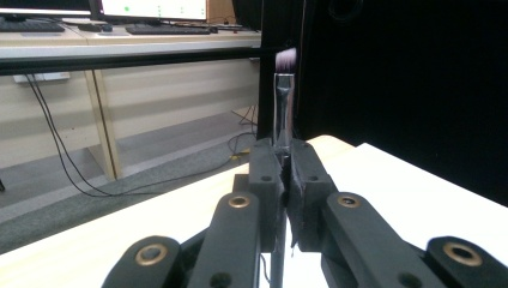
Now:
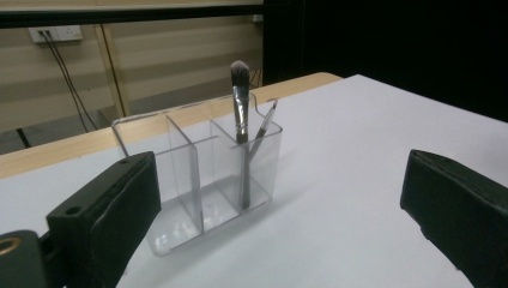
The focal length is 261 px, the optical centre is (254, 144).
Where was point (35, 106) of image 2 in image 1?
[10, 147]
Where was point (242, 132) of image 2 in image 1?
out of view
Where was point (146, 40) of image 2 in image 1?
[138, 77]
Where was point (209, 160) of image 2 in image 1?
out of view
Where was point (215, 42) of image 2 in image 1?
[209, 79]
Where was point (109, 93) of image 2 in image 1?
[95, 131]
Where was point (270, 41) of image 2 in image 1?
[266, 83]
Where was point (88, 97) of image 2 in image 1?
[71, 136]
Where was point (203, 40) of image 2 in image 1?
[197, 77]
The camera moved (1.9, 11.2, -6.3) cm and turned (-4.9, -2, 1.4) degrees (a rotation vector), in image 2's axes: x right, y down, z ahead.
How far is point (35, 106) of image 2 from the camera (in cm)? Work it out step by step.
In image 1: (10, 147)
Lens distortion: small
Corrected for the turn = (10, 147) rotated by (4.9, 2, -1.4) degrees = (26, 131)
Parallax in y = 131 − 106 = 25 px
Pixels from centre = 131 − 144 = -13 px
Depth = (focal length × move down − pixels from centre × move ahead) / parallax = (261 × 11.2 − (-13) × (-6.3)) / 25 = (2923.2 − 81.9) / 25 = 2841.3 / 25 = 113.7 cm
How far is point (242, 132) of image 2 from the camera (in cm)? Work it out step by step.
In image 1: out of view, so can't triangulate
Depth ≈ 24.9 cm
